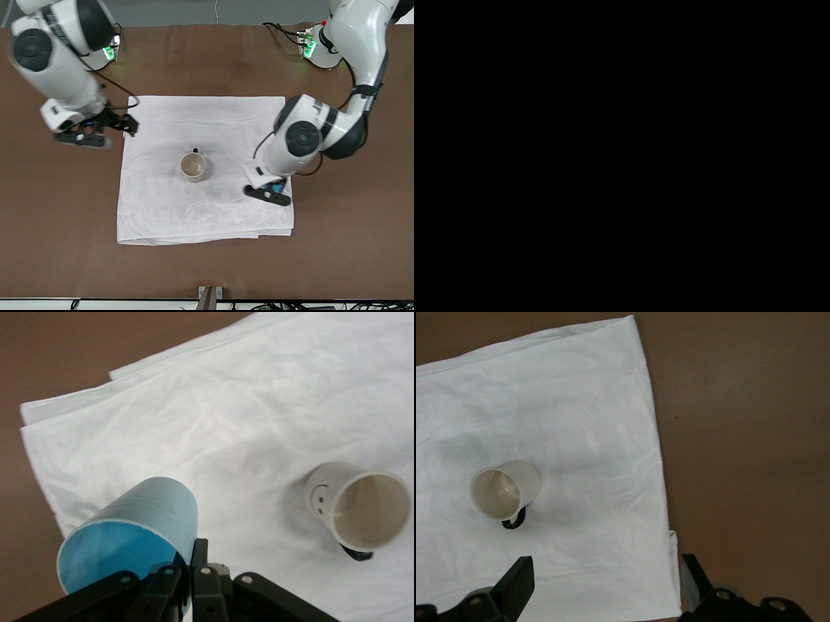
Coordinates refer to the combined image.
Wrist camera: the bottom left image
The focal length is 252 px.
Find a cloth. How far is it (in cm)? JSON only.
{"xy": [226, 421], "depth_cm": 33.2}
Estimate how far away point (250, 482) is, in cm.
34.5
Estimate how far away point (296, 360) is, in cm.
32.9
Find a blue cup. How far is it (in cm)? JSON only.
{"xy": [130, 535], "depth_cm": 20.8}
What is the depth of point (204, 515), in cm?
34.8
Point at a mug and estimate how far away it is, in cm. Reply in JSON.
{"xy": [359, 506], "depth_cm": 34.4}
